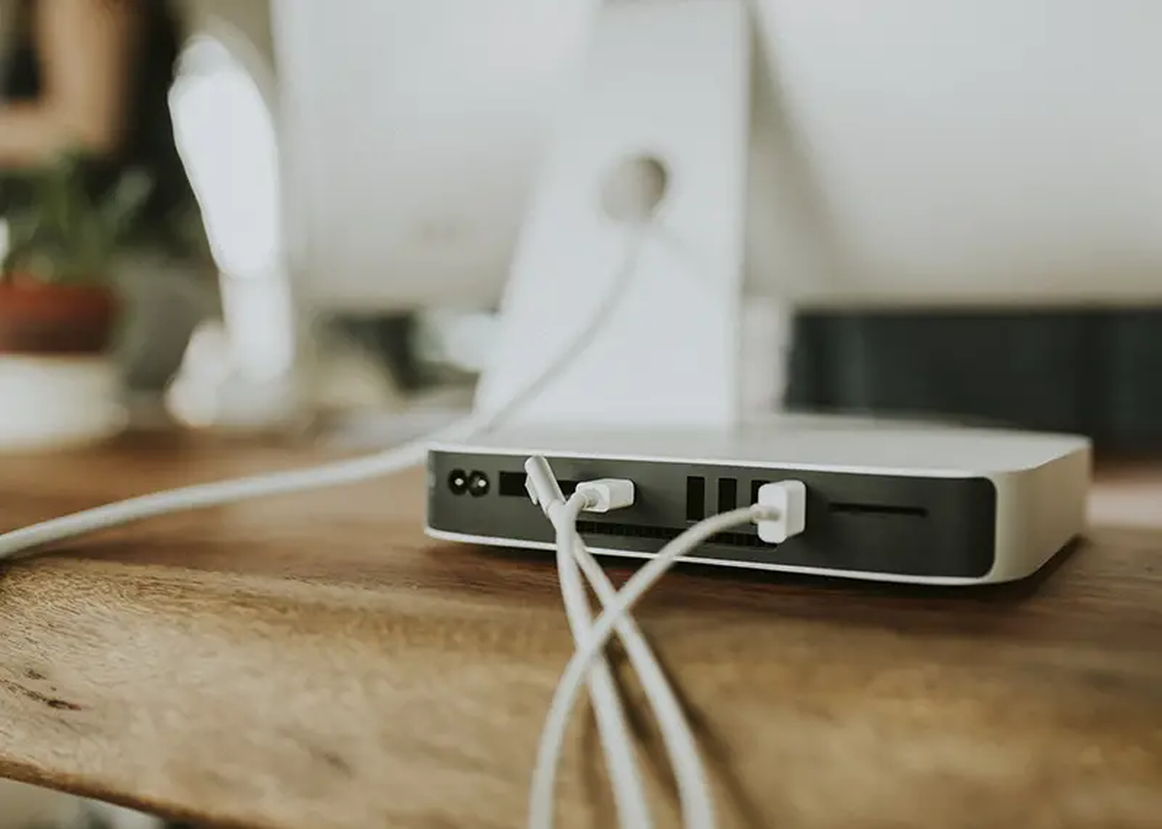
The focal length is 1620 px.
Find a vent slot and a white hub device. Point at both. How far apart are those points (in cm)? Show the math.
Vent slot: pixel (665, 535), depth ≈ 55.1 cm
White hub device: pixel (840, 475), depth ≈ 52.7 cm
Offset in the image plane ≈ 5.9 cm
Depth offset = 55.1 - 52.7 = 2.4 cm
Straight-line distance = sqrt(offset in the image plane^2 + depth offset^2) = sqrt(5.9^2 + 2.4^2) = 6.4 cm
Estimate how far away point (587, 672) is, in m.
0.48
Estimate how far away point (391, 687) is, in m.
0.51
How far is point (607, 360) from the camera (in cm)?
74.5
